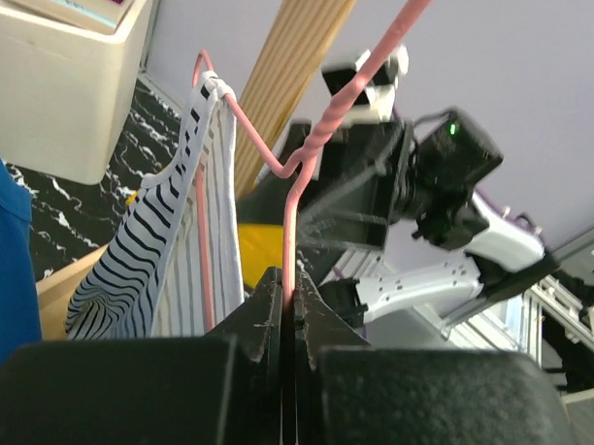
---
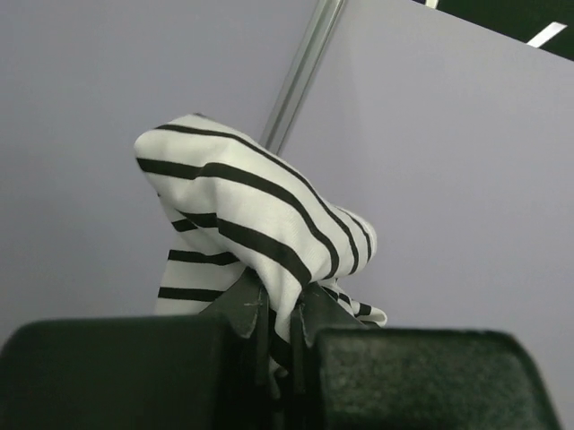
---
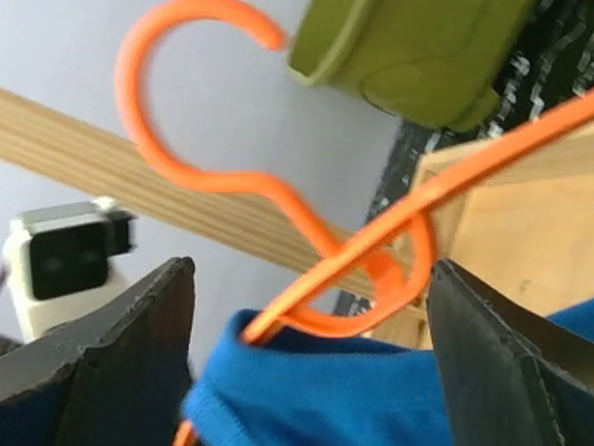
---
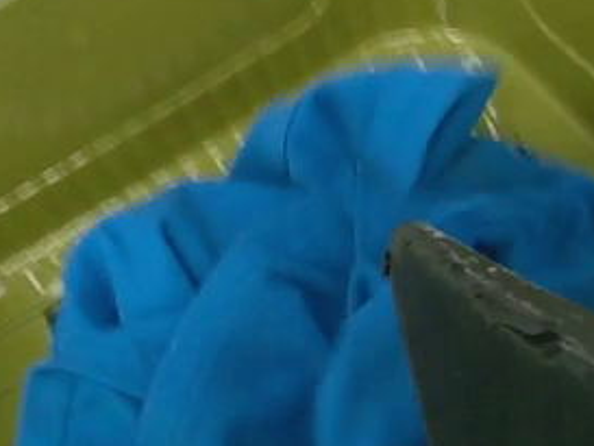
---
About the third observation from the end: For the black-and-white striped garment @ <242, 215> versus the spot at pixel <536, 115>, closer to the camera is the black-and-white striped garment @ <242, 215>.
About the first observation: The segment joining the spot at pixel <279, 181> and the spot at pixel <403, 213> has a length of 12.5 cm.
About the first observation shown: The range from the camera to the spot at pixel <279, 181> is 33.5 cm.
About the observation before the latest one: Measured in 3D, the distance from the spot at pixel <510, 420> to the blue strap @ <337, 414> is 11.7 cm.
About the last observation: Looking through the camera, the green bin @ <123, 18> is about 38.3 cm away.
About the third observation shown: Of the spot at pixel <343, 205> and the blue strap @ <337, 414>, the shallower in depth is the blue strap @ <337, 414>.
